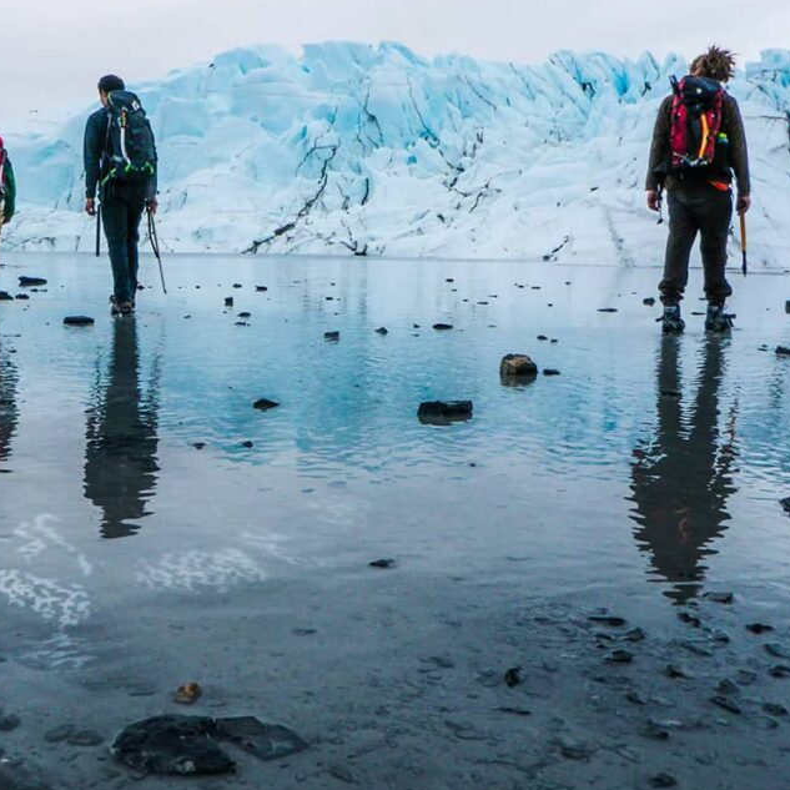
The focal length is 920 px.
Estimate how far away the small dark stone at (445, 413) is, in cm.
452.0
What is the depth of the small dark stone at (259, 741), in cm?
160.5
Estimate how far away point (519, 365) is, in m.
5.85
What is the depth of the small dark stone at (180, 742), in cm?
155.5
